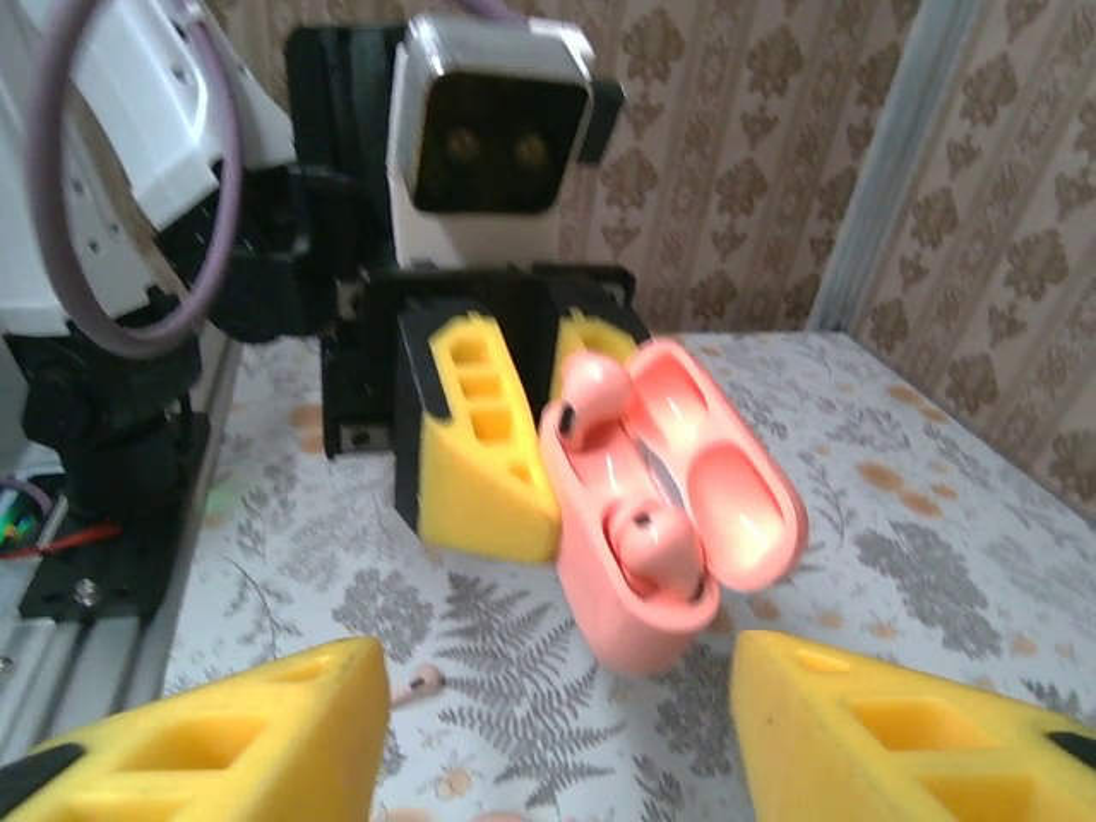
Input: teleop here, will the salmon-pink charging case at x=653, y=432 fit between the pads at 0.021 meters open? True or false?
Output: false
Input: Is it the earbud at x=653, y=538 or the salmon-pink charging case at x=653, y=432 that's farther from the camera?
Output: I think the salmon-pink charging case.
